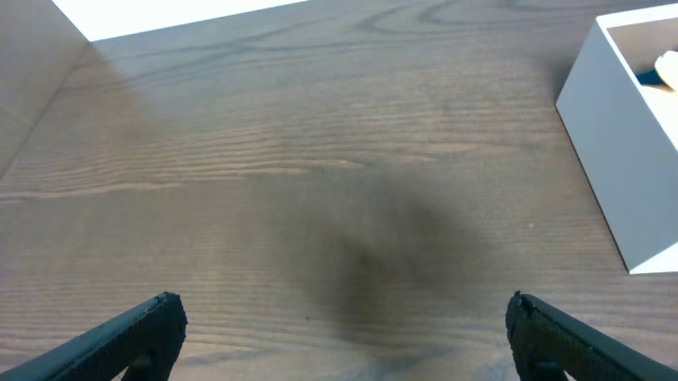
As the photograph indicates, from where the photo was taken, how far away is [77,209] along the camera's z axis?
419 mm

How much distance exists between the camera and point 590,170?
1.020ft

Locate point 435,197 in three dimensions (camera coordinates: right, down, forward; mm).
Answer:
(92, 7, 338)

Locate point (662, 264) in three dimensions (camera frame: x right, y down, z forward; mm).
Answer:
(237, 54, 251)

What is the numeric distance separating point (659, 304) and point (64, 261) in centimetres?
56.6

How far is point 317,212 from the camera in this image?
0.355 metres

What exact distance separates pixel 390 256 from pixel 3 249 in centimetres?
45.8

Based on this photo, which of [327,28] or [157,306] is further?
[327,28]

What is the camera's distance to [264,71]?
490mm

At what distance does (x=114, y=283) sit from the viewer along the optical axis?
355mm

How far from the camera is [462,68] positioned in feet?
1.387

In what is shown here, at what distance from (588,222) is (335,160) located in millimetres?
247

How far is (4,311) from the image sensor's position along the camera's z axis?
0.363m

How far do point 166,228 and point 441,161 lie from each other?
0.307 meters

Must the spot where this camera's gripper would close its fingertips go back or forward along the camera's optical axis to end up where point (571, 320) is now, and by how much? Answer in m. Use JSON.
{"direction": "back", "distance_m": 0.019}

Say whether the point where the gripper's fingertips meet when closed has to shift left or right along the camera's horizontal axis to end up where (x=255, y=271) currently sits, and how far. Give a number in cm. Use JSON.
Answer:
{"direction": "left", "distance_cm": 8.3}

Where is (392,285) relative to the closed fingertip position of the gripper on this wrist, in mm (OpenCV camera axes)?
(45, 49, 207)

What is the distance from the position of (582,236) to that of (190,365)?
359 mm

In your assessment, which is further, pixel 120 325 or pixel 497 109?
pixel 497 109

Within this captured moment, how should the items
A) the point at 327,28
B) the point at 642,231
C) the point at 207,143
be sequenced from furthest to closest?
the point at 327,28 > the point at 207,143 > the point at 642,231

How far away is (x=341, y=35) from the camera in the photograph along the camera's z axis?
500 millimetres

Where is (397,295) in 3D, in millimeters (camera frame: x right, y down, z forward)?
(48, 91, 297)

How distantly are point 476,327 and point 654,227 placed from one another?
14.2 cm

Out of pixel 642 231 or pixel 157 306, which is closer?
pixel 157 306

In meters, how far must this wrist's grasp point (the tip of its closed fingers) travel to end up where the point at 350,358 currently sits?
0.210

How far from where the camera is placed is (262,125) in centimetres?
43.5

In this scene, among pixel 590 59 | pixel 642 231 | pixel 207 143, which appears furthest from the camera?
pixel 207 143
